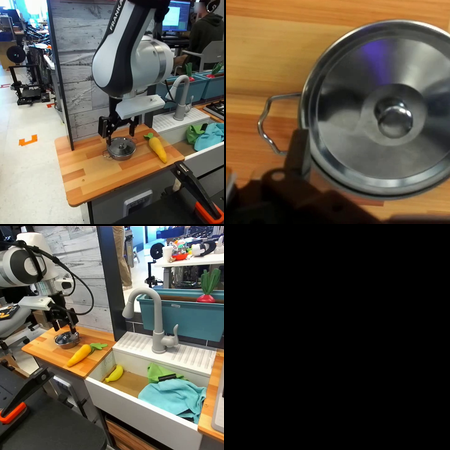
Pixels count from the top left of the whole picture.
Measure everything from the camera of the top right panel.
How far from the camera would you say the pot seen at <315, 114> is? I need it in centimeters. About 18.6 cm.
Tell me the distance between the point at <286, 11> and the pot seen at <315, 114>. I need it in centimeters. About 6.7 cm.
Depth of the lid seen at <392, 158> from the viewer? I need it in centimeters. About 19.5 cm.
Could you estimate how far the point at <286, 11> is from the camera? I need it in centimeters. About 20.5 cm.
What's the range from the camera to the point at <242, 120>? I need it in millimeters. About 226 mm.
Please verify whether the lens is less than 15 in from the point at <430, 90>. Yes.
